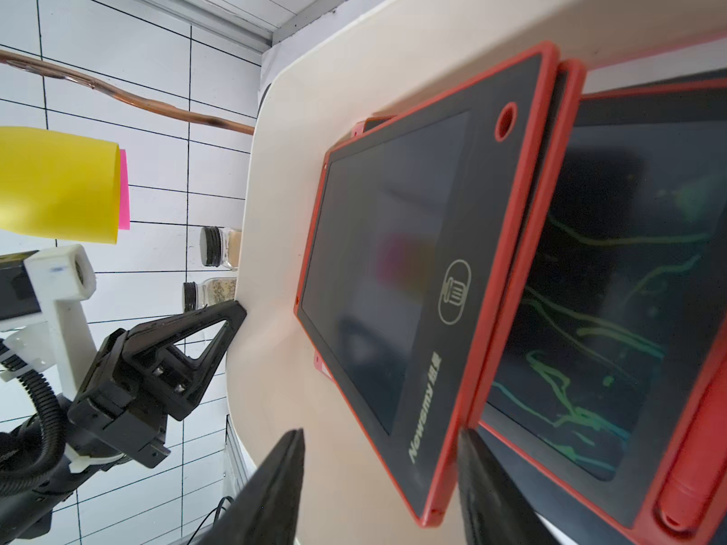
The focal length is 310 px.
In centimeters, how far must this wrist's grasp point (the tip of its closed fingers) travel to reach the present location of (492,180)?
8.6

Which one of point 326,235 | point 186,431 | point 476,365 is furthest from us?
point 186,431

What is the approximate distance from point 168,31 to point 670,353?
674 mm

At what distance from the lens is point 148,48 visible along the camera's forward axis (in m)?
0.483

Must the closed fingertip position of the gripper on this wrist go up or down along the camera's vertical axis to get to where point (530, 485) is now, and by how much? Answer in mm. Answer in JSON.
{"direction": "down", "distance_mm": 44}

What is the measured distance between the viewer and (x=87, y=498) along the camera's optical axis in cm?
60.4

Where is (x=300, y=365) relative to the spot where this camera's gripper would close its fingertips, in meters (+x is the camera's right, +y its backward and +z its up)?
(-0.060, -0.176, -0.025)

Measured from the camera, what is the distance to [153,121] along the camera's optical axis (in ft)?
1.674

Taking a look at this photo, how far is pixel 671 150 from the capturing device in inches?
3.64

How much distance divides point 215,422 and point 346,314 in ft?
2.251

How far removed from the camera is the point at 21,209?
23.8cm

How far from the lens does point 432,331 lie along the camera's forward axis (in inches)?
4.50

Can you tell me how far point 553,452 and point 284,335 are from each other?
215 mm

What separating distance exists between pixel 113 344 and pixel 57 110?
39.7 cm

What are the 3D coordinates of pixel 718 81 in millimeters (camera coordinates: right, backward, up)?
(107, -86, 54)

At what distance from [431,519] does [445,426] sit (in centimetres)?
3.2

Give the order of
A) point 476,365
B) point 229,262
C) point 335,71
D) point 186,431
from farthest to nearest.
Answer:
1. point 186,431
2. point 229,262
3. point 335,71
4. point 476,365

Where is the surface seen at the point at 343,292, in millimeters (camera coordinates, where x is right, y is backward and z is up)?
(-12, -197, -12)

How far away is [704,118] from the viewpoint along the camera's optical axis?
0.087 m

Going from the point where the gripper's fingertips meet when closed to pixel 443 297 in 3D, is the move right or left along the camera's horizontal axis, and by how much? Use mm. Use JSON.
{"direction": "right", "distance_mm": 24}

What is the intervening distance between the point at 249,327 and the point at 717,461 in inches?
10.79

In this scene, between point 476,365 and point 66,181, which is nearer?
point 476,365

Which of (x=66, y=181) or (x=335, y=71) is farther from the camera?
(x=66, y=181)

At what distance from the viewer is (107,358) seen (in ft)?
0.733

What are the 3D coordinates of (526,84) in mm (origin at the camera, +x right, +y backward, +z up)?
(49, -89, 53)

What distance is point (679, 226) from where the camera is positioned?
3.57 inches

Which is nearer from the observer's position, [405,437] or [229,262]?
[405,437]
